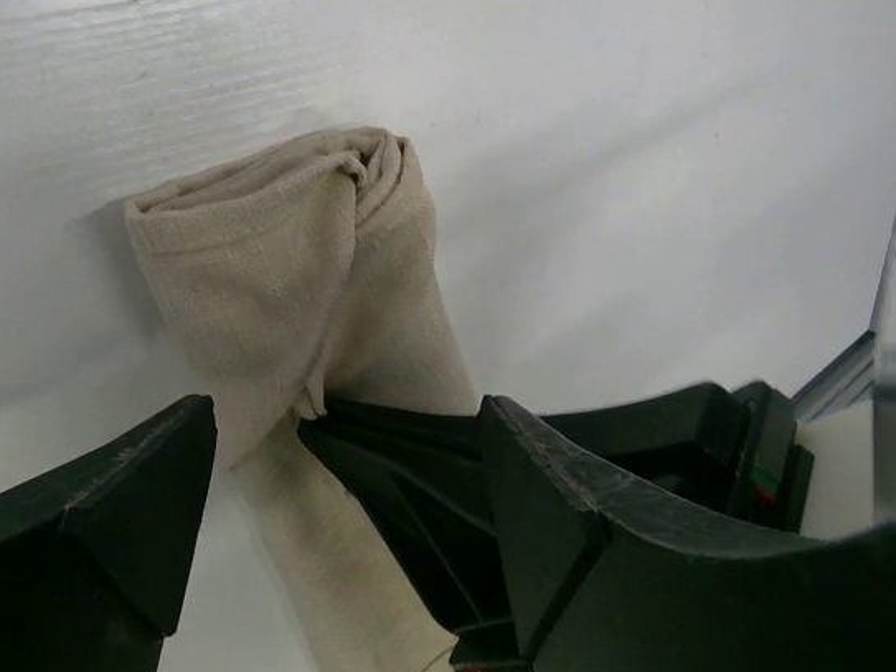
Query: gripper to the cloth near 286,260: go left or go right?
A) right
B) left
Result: B)
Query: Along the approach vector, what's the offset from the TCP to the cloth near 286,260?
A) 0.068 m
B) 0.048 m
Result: B)
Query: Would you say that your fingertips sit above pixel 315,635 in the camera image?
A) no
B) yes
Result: B)
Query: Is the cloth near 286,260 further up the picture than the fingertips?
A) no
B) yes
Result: B)
